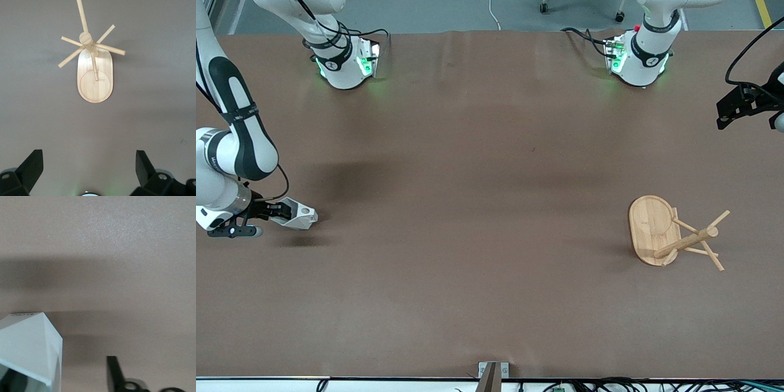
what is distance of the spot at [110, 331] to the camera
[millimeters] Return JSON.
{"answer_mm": 209}
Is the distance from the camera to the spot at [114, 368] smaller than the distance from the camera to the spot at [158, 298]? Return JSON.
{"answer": true}
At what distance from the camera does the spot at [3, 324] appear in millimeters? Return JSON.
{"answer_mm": 167}
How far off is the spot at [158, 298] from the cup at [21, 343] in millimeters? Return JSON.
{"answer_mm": 128}
